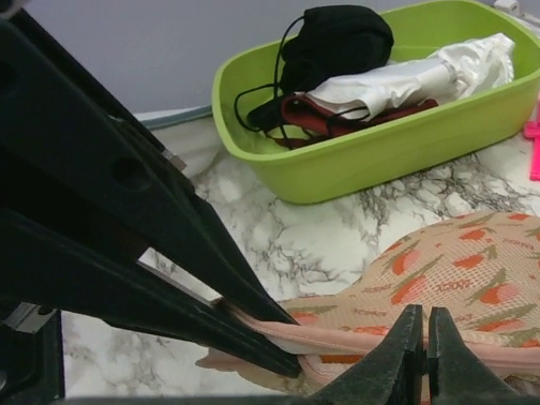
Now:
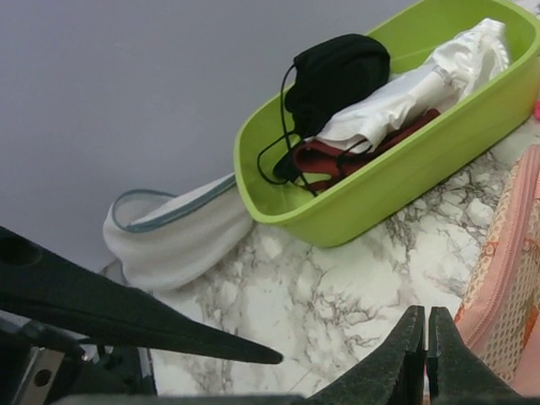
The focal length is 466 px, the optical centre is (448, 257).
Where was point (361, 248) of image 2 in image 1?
[330, 211]
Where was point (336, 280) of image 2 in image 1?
[298, 236]
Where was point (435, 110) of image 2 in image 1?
[433, 101]
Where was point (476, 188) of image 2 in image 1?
[456, 183]
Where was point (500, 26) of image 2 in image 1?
[511, 44]
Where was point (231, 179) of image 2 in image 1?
[206, 109]
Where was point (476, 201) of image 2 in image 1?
[455, 195]
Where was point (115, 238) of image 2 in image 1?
hidden
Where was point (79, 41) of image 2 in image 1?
out of view
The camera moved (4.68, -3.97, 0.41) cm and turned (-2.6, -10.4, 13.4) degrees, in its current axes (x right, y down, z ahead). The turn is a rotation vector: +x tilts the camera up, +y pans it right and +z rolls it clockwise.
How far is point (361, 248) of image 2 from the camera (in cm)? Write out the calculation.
Match in image 1: (330, 211)
Lens distortion: small
Without the rotation = (330, 211) rotated by (2.6, 10.4, -13.4) degrees = (406, 210)
Parallax in x = 406 - 361 = 45 px
Pixels from centre = 406 - 448 = -42 px
Depth = (focal length * move right - pixels from centre * move ahead) / parallax = (466 * 4.68 - (-42) * 0.41) / 45 = (2180.88 - (-17.22)) / 45 = 2198.1 / 45 = 48.8 cm
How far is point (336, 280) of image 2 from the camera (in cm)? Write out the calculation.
Match in image 1: (298, 236)
Lens distortion: small
Without the rotation = (298, 236) rotated by (2.6, 10.4, -13.4) degrees = (383, 241)
Parallax in x = 383 - 336 = 47 px
Pixels from centre = 383 - 448 = -65 px
Depth = (focal length * move right - pixels from centre * move ahead) / parallax = (466 * 4.68 - (-65) * 0.41) / 47 = (2180.88 - (-26.65)) / 47 = 2207.53 / 47 = 47.0 cm
